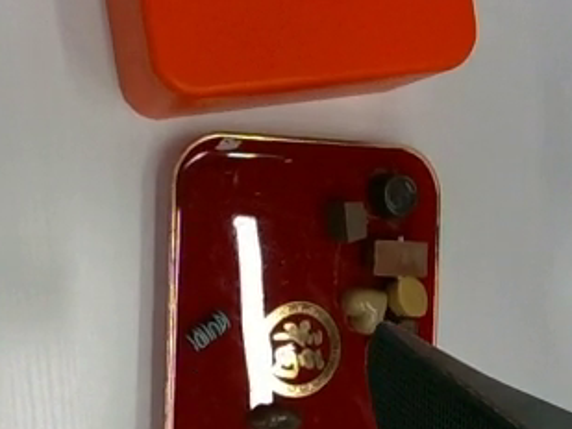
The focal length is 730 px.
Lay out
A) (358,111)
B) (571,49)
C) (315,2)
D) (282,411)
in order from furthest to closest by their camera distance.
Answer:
1. (571,49)
2. (358,111)
3. (282,411)
4. (315,2)

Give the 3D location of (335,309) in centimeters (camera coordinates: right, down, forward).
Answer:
(2.8, 5.7, 43.7)

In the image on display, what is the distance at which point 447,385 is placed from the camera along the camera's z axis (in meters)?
0.117

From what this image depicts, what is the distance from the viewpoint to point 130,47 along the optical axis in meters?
0.356

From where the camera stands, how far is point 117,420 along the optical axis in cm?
37.9

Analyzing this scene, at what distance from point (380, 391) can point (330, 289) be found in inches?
11.33

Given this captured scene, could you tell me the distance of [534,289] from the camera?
50.4 cm

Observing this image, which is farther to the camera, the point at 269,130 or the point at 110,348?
the point at 269,130

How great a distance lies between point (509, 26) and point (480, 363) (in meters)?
0.218

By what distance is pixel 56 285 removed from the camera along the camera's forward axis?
0.368 m

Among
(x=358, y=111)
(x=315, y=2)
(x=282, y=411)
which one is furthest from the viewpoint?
(x=358, y=111)

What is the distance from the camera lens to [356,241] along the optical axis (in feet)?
1.449

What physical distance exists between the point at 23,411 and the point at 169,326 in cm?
8.8

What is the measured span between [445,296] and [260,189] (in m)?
0.142

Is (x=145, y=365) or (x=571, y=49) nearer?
(x=145, y=365)

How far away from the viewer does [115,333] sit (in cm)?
38.1

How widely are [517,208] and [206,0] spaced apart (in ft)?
0.858

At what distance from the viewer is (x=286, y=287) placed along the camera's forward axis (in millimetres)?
424

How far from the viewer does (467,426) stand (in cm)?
10.9

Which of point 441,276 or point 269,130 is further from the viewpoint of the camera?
point 441,276

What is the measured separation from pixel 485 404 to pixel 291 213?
0.323 metres

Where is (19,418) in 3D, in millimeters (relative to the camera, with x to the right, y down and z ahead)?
(-138, 106, 357)

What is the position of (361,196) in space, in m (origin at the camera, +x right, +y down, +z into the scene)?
(0.044, -0.010, 0.446)
